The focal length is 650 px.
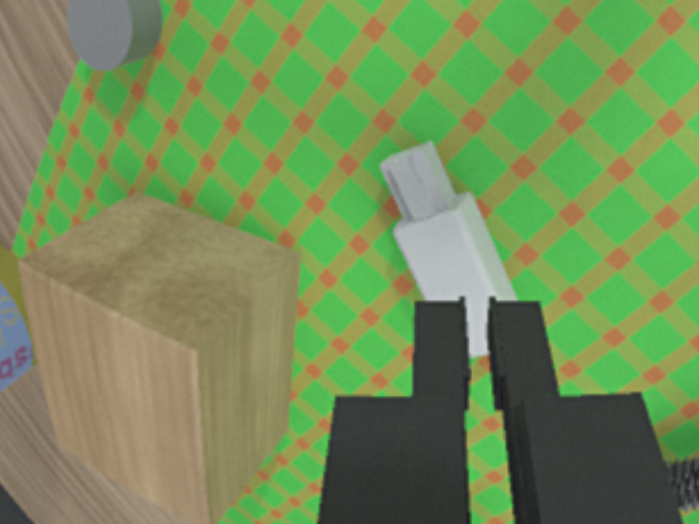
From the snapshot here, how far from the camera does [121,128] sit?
0.191 m

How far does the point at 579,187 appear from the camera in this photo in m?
0.141

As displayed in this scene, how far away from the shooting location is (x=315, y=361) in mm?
199

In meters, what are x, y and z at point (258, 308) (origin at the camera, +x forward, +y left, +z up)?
(0.165, 0.023, -0.012)

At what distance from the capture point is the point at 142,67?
17.8 centimetres

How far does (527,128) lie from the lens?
140 mm

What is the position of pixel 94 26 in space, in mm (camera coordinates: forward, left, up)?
(162, 72, 63)

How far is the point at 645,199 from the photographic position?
0.135 metres

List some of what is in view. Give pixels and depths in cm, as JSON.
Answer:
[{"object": "cap", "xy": [114, 19], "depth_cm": 15.8}, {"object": "plug", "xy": [445, 240], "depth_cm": 14.6}, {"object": "block", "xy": [165, 349], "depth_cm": 14.4}]

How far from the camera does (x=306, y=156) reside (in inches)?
6.59

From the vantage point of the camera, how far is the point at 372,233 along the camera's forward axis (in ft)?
0.556
